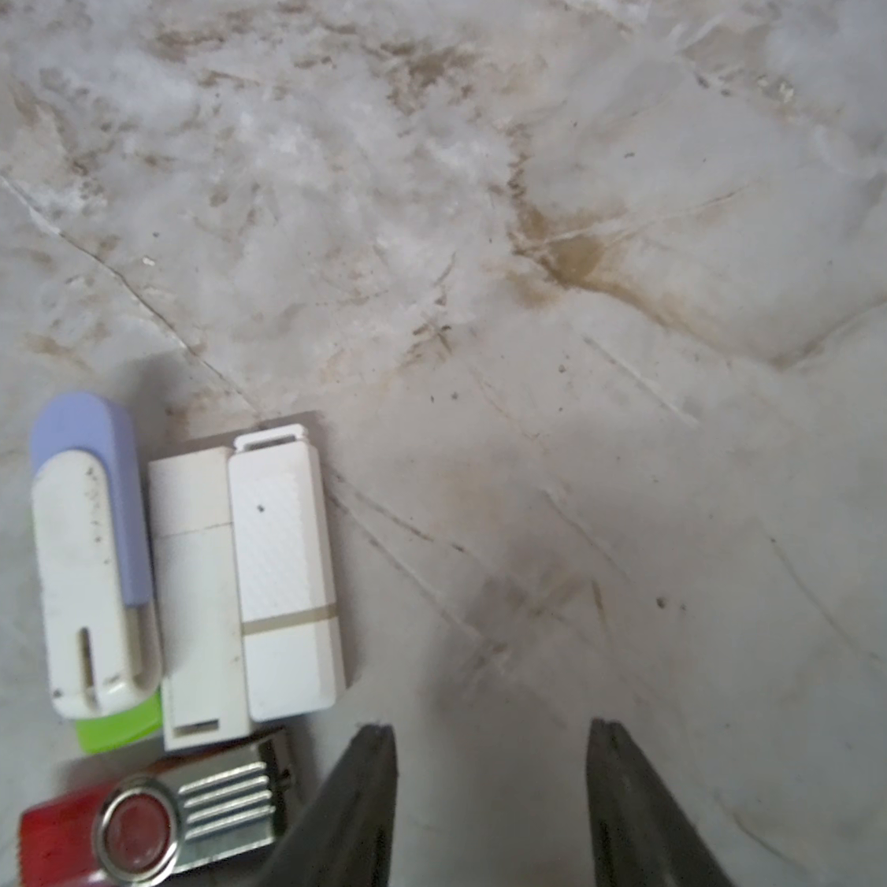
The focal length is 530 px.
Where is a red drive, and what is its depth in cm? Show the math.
Location: (129, 831)
Edge pixels: (20, 870), (292, 781)
Apparent span = √((292 − 20)² + (870 − 781)²) = 286 px
Physical span ≈ 5.4 cm
Depth = focal length × physical span / apparent span = 530 × 5.4 / 286 = 10.0 cm
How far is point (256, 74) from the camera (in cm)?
13.8
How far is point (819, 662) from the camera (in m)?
0.108
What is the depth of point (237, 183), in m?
0.134
